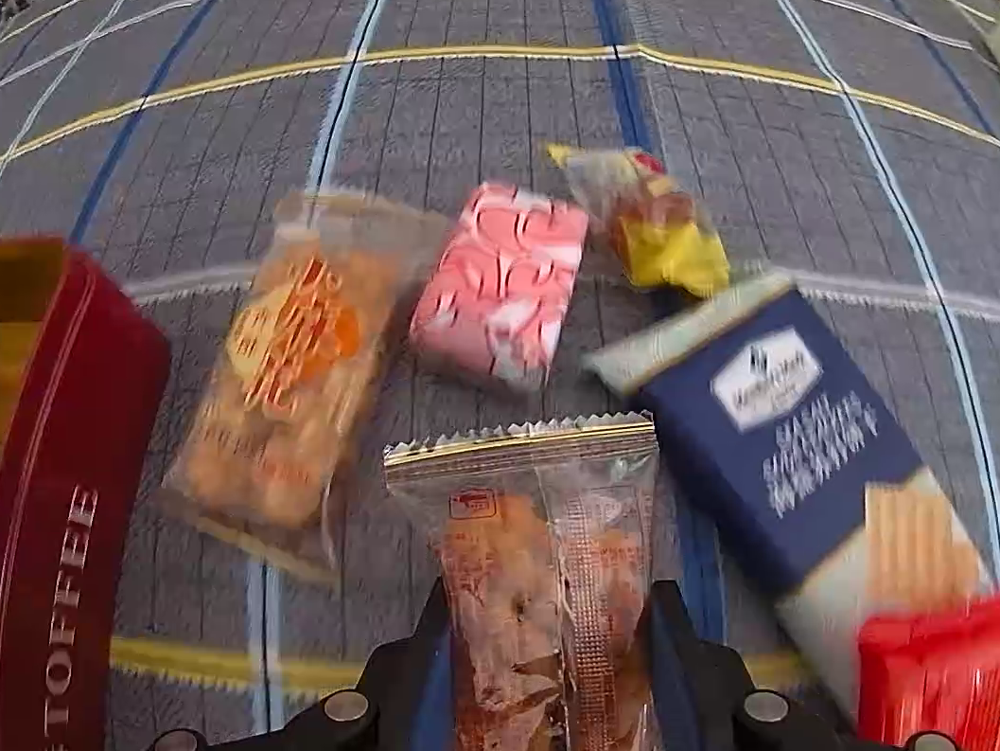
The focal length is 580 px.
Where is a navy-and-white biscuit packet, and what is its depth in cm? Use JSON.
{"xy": [788, 449], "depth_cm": 12.7}
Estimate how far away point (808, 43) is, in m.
0.211
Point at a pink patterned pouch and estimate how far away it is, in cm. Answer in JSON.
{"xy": [500, 284], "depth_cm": 12.5}
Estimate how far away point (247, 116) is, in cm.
17.3
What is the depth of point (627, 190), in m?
0.137
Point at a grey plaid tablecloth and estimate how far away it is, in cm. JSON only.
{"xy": [657, 90], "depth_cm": 18.6}
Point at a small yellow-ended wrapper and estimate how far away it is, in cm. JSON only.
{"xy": [653, 221], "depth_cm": 13.7}
